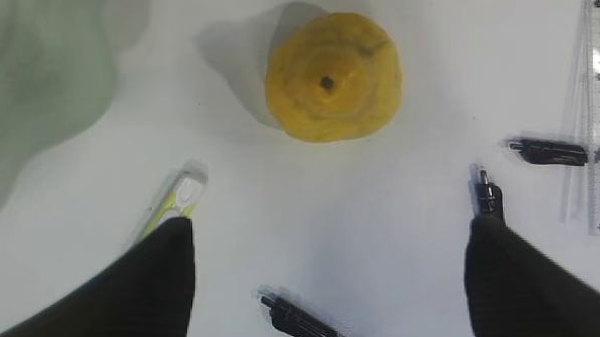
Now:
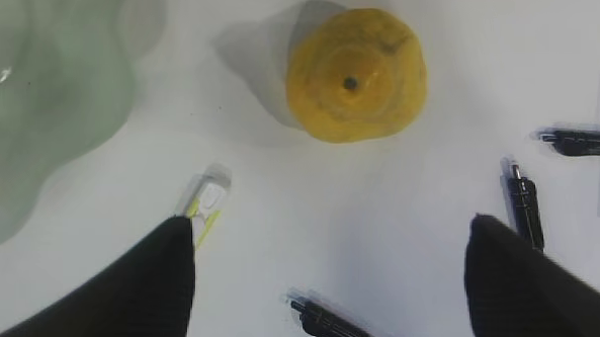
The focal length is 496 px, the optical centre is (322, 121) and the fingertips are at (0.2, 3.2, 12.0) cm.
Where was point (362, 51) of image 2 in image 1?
[340, 53]
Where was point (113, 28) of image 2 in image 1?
[98, 22]
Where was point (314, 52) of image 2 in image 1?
[294, 52]
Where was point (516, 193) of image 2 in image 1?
[483, 198]
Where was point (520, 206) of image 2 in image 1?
[486, 211]
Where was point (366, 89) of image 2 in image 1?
[342, 89]
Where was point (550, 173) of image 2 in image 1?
[517, 180]
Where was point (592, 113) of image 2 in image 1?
[558, 124]
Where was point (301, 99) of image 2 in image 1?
[279, 98]
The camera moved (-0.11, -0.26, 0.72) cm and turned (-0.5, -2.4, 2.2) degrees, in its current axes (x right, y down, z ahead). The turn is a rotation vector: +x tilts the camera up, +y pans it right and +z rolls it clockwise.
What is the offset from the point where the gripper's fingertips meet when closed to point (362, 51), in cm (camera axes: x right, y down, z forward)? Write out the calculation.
Same point in image 1: (340, 53)
Lens distortion: small
Corrected for the turn = (340, 53) rotated by (0.5, 2.4, -2.2) degrees = (358, 47)
Disparity in x = 358 - 362 = -4 px, too small to triangulate
Estimated depth ~ 21.1 cm
Right of the camera = (x - centre x) * depth / focal length = (362 - 322) * 21.1 / 496 = 1.7 cm
Down from the camera = (y - centre y) * depth / focal length = (51 - 121) * 21.1 / 496 = -3.0 cm
Offset = (right, down, depth) - fingertips = (1.7, -3.0, 21.1) - (0.2, 3.2, 12.0) = (1.5, -6.2, 9.1) cm
Between the fingers? no
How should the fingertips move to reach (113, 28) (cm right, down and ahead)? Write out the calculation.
Same point in image 1: (98, 22)
Lens distortion: small
Corrected for the turn = (98, 22) rotated by (0.5, 2.4, -2.2) degrees = (119, 27)
Disparity in x = 119 - 113 = 6 px, too small to triangulate
Estimated depth ~ 26.1 cm
Right of the camera = (x - centre x) * depth / focal length = (113 - 322) * 26.1 / 496 = -11.0 cm
Down from the camera = (y - centre y) * depth / focal length = (28 - 121) * 26.1 / 496 = -4.9 cm
Offset = (right, down, depth) - fingertips = (-11.0, -4.9, 26.1) - (0.2, 3.2, 12.0) = (-11.2, -8.1, 14.1) cm
Between the fingers? no
